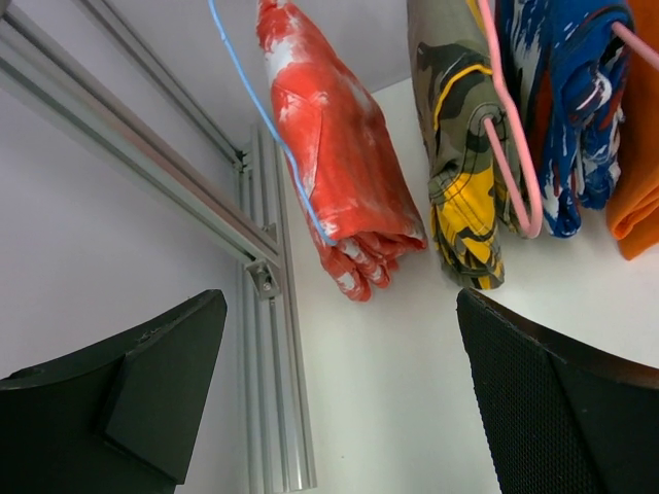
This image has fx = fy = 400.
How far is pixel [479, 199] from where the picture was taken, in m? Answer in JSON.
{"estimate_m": 0.293}
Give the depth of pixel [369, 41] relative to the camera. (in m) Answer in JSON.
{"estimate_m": 0.673}
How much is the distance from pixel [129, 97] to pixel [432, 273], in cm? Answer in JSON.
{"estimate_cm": 49.8}
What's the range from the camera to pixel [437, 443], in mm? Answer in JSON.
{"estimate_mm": 443}
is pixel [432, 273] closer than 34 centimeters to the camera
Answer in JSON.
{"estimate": false}
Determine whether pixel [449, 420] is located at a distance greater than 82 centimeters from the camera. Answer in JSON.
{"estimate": false}
